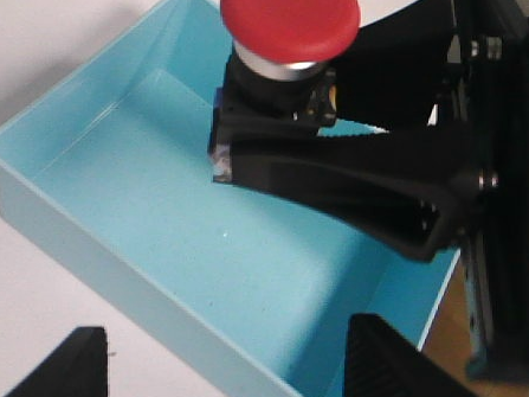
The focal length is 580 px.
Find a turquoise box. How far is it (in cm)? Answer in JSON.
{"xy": [244, 280], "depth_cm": 49.4}
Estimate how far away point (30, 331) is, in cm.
41.6
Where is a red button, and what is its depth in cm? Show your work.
Position in the image: (288, 7)
Edges: (221, 10), (359, 10)
Apparent size = 359 − 221 = 138 px
Real size ≈ 3.6 cm
Distance = focal length × real size / apparent size = 580 × 3.6 / 138 = 15.1 cm
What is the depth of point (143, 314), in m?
0.415
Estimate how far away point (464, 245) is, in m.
0.179
